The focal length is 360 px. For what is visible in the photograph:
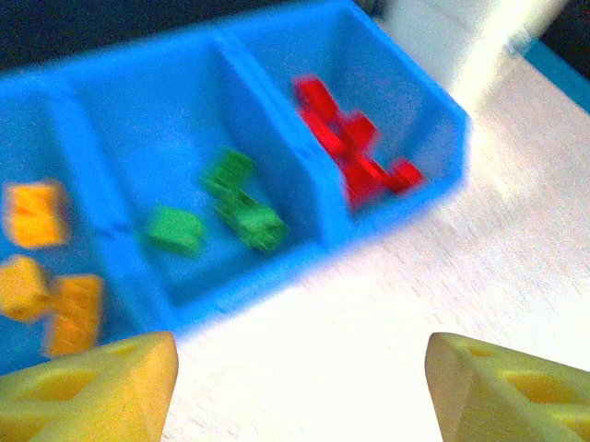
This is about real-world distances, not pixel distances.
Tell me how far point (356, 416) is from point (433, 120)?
0.904ft

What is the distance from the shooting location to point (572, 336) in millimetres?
347

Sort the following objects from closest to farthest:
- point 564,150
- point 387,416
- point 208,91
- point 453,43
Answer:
point 387,416 < point 453,43 < point 208,91 < point 564,150

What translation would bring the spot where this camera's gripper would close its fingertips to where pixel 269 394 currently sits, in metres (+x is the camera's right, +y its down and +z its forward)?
(-0.022, 0.111, 0.204)

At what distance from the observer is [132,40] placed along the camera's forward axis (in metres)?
0.426

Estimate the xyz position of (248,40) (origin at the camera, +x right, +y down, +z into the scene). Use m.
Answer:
(-0.047, -0.183, 0.361)

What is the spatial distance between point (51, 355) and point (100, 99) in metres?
0.223

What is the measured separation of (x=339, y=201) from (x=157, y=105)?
0.220 metres

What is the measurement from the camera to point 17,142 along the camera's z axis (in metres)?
0.317

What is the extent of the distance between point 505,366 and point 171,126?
1.291 ft

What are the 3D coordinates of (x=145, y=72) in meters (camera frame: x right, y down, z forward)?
(-0.139, -0.138, 0.331)

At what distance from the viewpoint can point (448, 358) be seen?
0.263 ft

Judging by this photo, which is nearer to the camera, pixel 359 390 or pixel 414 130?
pixel 359 390

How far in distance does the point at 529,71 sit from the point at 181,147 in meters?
0.526

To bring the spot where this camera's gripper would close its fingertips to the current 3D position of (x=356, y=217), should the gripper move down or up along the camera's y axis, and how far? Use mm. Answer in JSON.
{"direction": "up", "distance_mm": 37}

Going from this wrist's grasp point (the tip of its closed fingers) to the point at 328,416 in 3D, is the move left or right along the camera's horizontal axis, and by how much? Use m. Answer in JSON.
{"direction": "right", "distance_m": 0.026}

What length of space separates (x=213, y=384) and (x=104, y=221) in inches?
6.27

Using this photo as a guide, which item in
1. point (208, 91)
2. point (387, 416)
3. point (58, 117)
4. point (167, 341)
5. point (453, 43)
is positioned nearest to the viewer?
point (167, 341)

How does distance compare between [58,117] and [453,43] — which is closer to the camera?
[58,117]

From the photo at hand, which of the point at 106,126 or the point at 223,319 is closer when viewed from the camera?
the point at 223,319

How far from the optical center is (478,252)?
38.1 centimetres

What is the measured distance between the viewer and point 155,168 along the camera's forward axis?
1.269 feet

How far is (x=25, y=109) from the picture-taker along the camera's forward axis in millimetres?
298

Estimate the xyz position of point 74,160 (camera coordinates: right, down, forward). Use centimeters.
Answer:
(-15.8, -4.3, 25.5)

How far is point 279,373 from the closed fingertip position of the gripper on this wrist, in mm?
233

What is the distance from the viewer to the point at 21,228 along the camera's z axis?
303mm

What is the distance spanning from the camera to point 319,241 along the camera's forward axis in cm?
30.3
